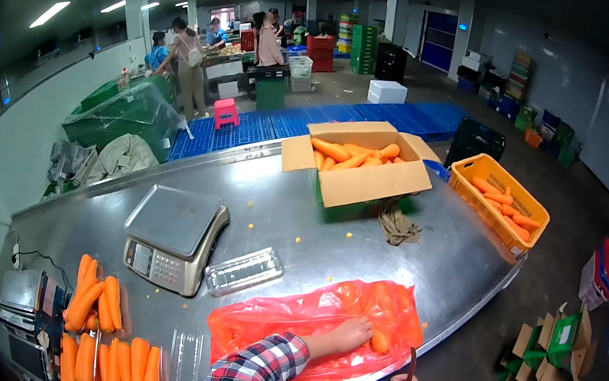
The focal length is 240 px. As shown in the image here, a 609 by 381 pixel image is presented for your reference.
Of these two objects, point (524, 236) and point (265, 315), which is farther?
point (524, 236)

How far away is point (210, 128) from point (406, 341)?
2854 millimetres

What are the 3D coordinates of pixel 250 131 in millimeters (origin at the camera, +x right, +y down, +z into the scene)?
(-629, -666, 2609)

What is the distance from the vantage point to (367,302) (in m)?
0.568

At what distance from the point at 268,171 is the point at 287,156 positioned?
222 mm

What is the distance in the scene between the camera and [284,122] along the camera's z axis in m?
2.784

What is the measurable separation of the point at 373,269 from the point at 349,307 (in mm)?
177

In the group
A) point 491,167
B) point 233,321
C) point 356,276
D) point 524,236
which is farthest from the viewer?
point 491,167

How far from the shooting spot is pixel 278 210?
0.898 metres

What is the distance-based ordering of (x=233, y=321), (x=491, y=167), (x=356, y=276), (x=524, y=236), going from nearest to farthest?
(x=233, y=321), (x=356, y=276), (x=524, y=236), (x=491, y=167)

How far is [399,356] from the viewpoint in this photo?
439mm

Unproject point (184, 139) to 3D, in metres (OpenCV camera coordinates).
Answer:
(-1.391, -0.571, 2.440)

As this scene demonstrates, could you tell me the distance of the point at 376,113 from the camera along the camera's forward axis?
10.528 ft

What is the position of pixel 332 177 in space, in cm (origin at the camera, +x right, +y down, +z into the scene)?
(9.8, -4.6, 81.7)

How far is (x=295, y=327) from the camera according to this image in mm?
529

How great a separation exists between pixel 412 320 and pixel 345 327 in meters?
0.210

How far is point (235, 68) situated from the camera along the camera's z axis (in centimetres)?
354.5

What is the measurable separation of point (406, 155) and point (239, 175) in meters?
0.775

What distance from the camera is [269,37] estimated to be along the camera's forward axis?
2.746 metres

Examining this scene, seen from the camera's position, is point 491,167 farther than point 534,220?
Yes

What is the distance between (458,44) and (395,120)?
4954mm

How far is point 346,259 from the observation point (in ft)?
2.409

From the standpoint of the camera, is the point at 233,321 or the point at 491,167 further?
the point at 491,167
